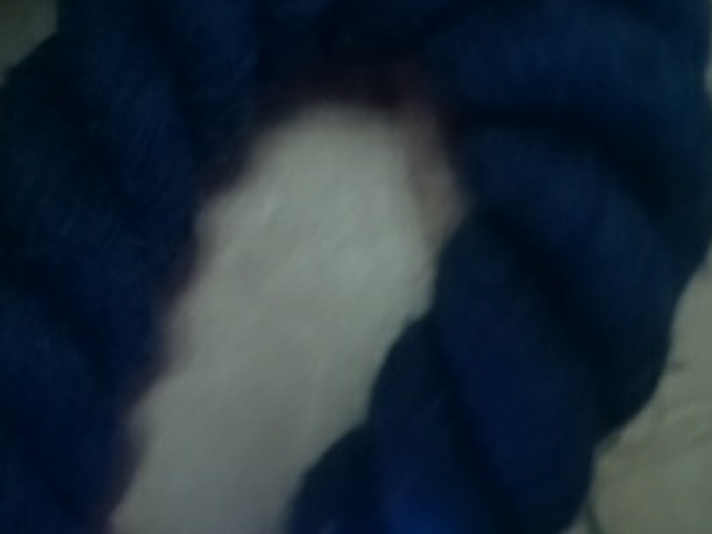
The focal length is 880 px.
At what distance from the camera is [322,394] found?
0.236 feet

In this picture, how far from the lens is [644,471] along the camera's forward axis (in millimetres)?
74

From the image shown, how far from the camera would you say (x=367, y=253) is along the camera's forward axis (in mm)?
73

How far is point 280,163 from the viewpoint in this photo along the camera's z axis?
7.4 centimetres

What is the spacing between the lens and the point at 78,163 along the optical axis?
0.068 meters

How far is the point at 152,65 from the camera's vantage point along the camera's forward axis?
6.8cm

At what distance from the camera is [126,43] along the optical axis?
6.8 cm

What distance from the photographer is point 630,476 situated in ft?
0.241

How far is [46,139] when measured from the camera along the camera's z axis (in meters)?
0.068
